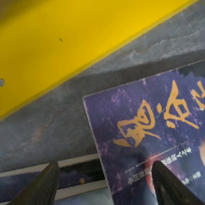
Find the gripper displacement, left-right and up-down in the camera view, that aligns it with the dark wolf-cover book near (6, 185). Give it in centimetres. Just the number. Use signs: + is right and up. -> (-10.6, -4.7)
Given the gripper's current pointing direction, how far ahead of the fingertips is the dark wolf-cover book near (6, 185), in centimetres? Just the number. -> 1.7
